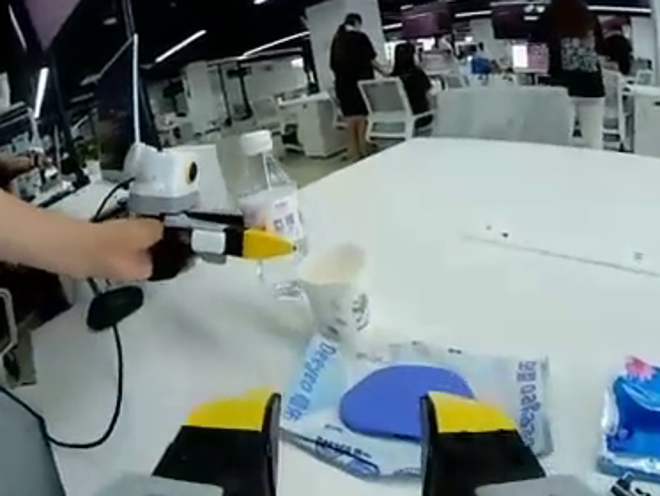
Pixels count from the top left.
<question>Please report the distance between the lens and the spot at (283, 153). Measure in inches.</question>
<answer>193.3</answer>
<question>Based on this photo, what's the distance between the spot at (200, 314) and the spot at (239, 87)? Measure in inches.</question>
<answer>212.9</answer>
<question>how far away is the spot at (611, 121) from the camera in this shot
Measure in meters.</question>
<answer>2.200</answer>
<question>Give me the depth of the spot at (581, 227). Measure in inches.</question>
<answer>18.3</answer>
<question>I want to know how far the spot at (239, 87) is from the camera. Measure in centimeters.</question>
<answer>511.8</answer>
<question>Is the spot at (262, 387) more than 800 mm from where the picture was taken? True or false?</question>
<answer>false</answer>
